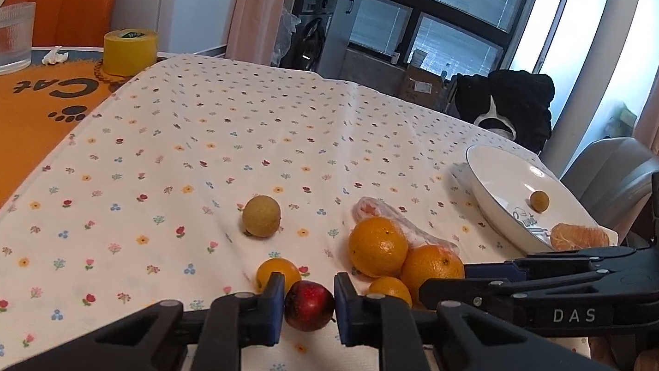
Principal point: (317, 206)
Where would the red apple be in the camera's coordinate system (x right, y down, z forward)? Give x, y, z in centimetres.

-0.1, 3.9, 12.7

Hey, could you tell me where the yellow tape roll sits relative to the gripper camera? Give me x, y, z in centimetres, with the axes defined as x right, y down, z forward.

-23.5, -19.4, 37.2

